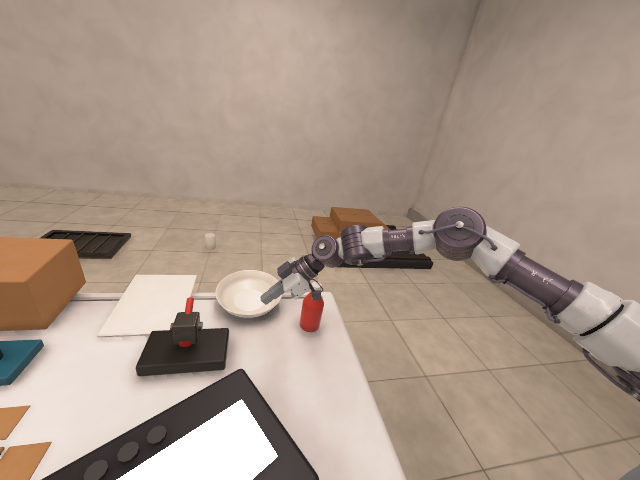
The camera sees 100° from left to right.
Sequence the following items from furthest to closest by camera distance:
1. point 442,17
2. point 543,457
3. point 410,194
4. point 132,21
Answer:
1. point 410,194
2. point 442,17
3. point 132,21
4. point 543,457

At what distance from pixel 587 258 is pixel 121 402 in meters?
3.434

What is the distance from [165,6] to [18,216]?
2885mm

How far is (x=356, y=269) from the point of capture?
3.044 m

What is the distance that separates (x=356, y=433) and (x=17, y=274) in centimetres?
97.4

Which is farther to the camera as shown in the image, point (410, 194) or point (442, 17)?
point (410, 194)

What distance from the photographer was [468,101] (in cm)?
387.7

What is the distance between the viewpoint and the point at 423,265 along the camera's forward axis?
3272 mm

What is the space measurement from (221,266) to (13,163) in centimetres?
333.4

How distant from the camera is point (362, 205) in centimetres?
480.8

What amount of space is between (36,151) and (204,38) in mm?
2621

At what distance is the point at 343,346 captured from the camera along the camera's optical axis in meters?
0.898

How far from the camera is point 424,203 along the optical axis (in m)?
4.753

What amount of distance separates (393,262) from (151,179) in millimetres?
3593

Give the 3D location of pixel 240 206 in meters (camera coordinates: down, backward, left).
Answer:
(-0.532, -4.233, 1.262)

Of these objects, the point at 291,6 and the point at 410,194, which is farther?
the point at 410,194

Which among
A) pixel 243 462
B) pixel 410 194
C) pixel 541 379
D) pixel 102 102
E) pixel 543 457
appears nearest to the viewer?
pixel 243 462

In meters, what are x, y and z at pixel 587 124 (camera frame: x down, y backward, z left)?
(-1.074, -2.481, -2.488)

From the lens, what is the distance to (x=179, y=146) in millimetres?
3771

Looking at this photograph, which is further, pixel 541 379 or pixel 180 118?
pixel 180 118

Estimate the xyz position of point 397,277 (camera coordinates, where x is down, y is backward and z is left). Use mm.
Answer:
(426, -3027, -880)

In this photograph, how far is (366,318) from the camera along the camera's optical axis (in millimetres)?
2322

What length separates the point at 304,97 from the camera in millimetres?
3821
